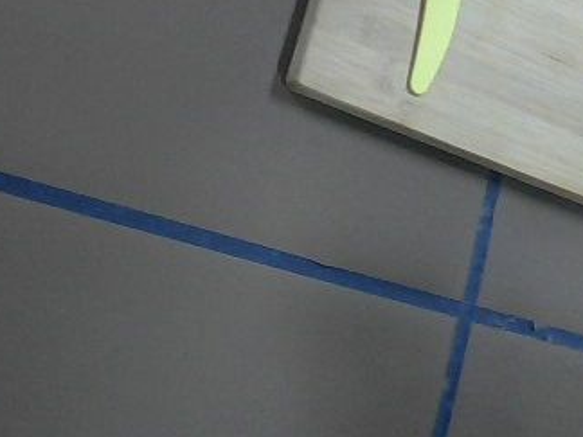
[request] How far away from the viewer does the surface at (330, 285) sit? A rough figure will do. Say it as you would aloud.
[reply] Nineteen inches
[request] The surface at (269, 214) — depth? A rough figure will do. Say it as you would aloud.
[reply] Eighteen inches
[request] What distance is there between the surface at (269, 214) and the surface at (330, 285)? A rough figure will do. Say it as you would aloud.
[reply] Two inches
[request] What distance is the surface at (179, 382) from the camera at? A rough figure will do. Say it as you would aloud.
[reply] Eighteen inches
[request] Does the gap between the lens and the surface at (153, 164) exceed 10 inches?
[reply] Yes
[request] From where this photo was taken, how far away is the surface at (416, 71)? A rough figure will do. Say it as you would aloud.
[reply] Nineteen inches
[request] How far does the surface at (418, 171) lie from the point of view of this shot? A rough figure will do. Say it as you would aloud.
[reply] Nineteen inches
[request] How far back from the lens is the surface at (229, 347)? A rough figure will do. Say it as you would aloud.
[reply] Eighteen inches
